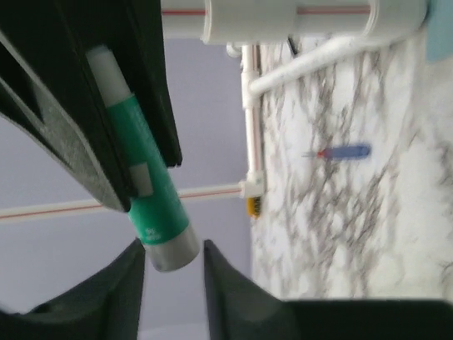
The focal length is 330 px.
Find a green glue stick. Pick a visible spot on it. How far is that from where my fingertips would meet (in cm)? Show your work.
Where the fingertips would meet: at (174, 245), depth ≈ 14.9 cm
Green glue stick: at (157, 214), depth ≈ 10.7 cm
Ahead = object depth - fingertip depth = 10.7 - 14.9 = -4.2 cm
Right of the fingertips ≈ -0.4 cm
Down from the fingertips ≈ -1.5 cm
Distance = √(ahead² + right² + down²) = √((-4.2)² + (-0.4)² + (-1.5)²) = 4.5 cm
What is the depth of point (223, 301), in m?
0.080
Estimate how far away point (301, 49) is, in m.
0.446
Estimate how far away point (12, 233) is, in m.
0.677
